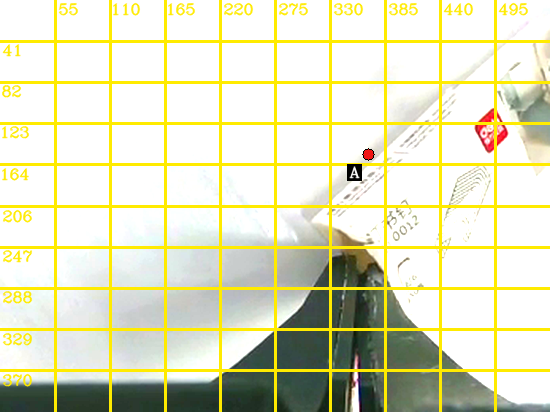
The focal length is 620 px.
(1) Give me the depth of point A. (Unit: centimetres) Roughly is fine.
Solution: 15 cm
